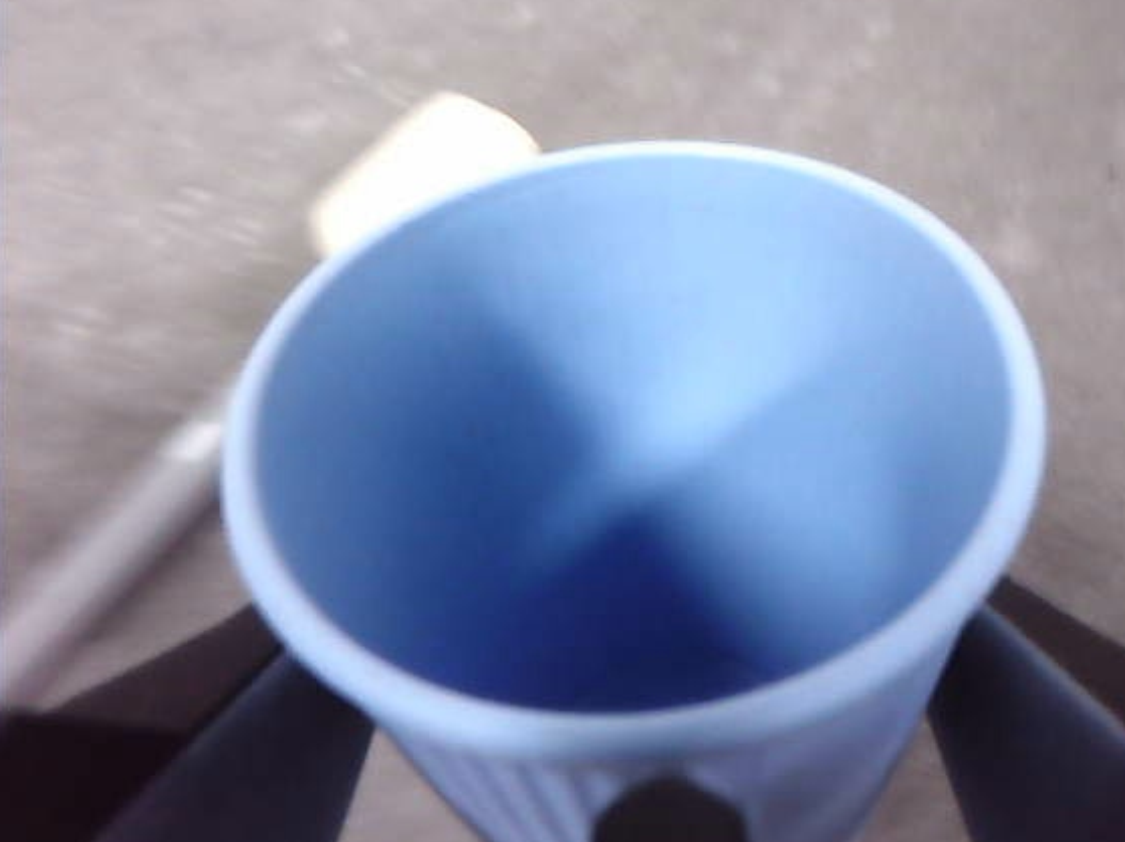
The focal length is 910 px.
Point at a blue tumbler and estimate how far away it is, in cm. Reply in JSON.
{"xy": [642, 492], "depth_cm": 14.4}
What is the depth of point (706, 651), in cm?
15.9
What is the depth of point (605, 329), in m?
0.13
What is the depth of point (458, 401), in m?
0.12
